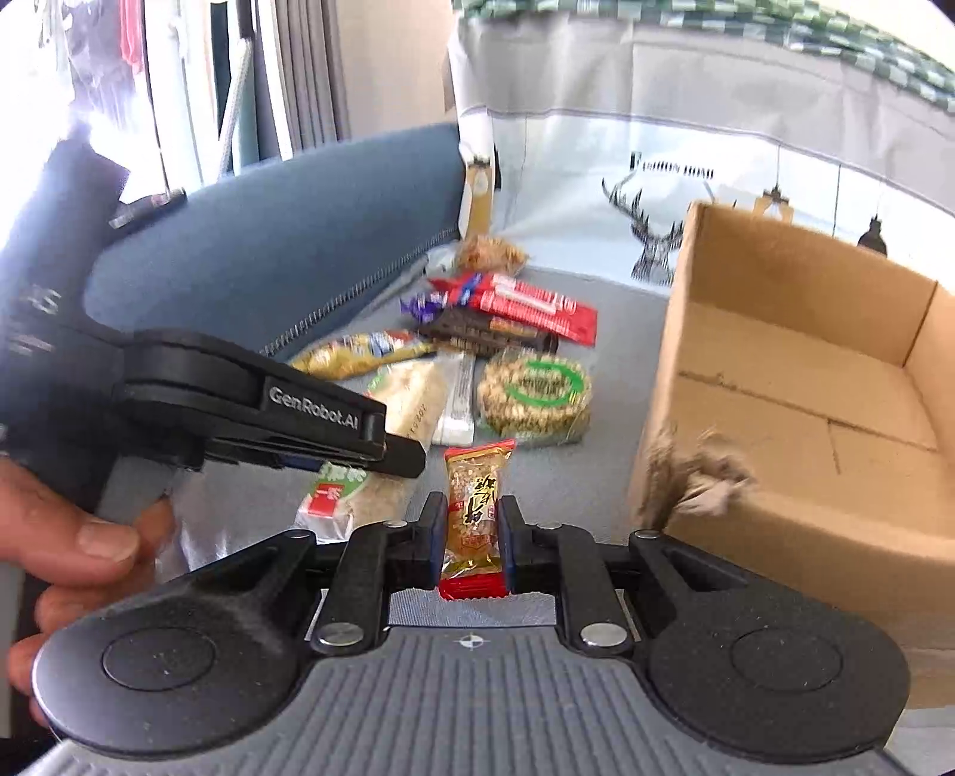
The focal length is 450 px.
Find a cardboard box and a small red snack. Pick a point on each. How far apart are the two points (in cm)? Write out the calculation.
Cardboard box: at (807, 348), depth ≈ 32.9 cm
Small red snack: at (499, 295), depth ≈ 40.8 cm
Difference in the image plane ≈ 29.2 cm
Depth difference = 40.8 - 32.9 = 7.9 cm
Total distance = √(difference in the image plane² + depth difference²) = √(29.2² + 7.9²) = 30.2 cm
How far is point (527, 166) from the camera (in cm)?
59.4
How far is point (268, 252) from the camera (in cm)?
31.1
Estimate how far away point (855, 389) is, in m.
0.281
